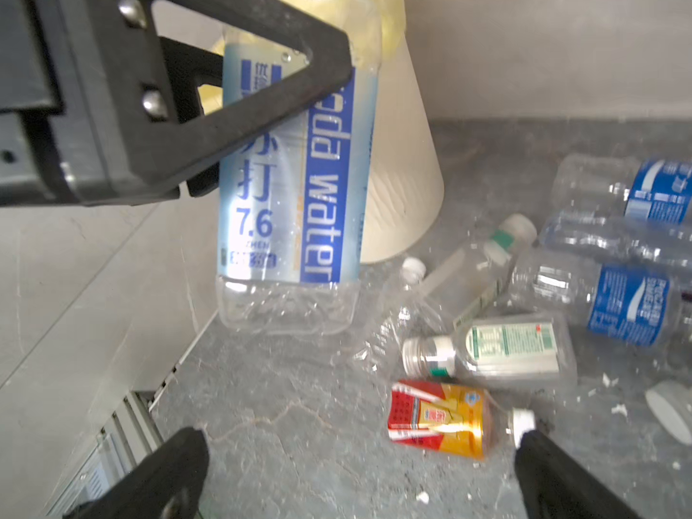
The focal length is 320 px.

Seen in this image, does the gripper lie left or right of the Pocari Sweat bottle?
Left
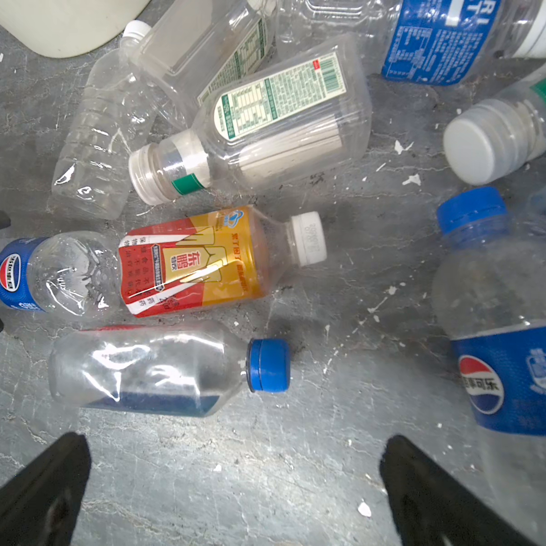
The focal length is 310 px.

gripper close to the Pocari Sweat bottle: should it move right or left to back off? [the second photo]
Right
